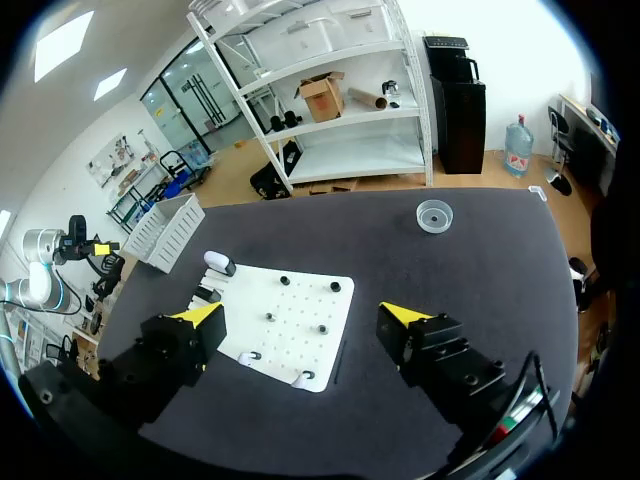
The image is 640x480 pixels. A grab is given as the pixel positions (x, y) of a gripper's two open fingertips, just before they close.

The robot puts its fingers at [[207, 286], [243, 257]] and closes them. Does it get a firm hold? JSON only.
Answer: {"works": false, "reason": "slips"}

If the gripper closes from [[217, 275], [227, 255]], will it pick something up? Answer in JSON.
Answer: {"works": true}

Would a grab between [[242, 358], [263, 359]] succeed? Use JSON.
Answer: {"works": true}

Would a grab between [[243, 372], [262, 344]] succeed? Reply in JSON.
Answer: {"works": true}

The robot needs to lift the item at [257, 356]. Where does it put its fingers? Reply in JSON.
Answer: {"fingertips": [[236, 357], [271, 362]]}

